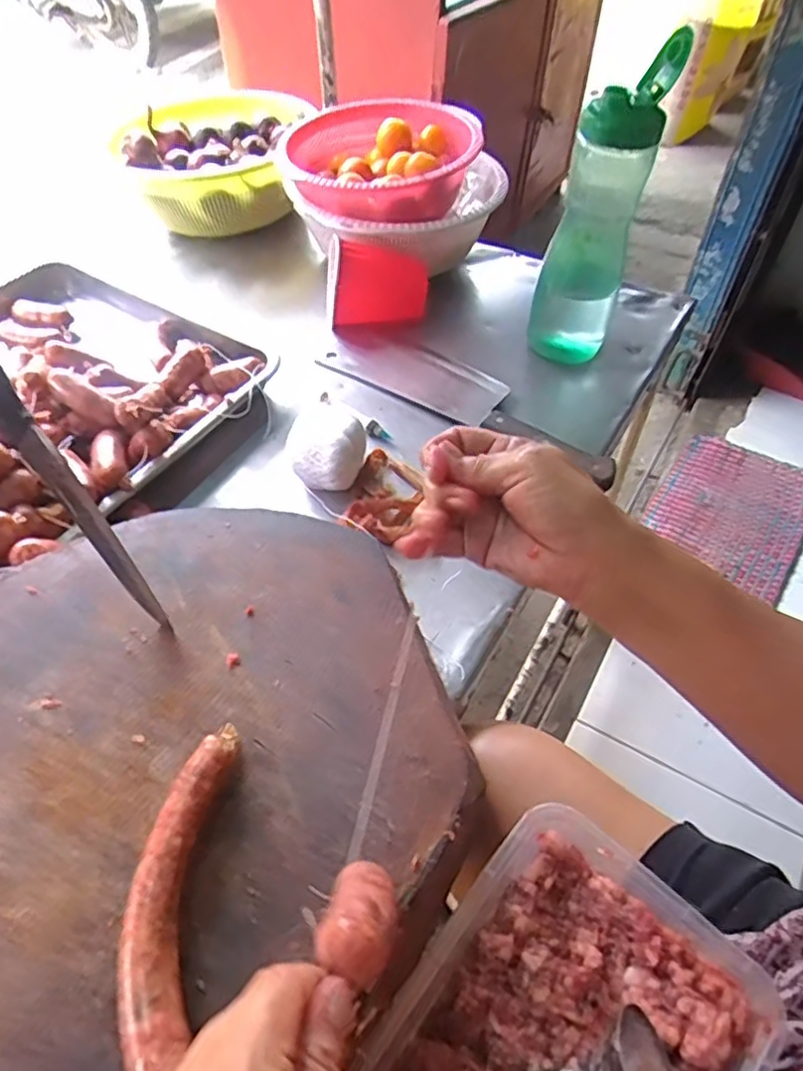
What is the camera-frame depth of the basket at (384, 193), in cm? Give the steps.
Edges: (277, 148), (482, 148)
True span parallel to the image plane ~ 24.7 cm
Span in the image = 482 - 277 = 205 px
Focal length ~ 660 px
Depth = focal length * true span / span in the image = 660 * 24.7 / 205 = 79.5 cm
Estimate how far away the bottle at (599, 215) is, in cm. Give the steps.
Edges: (680, 27), (577, 365)
True span parallel to the image plane ~ 35.1 cm
Span in the image = sqrt((680 - 577)**2 + (365 - 27)**2) = 353 px
Depth = focal length * true span / span in the image = 660 * 35.1 / 353 = 65.6 cm
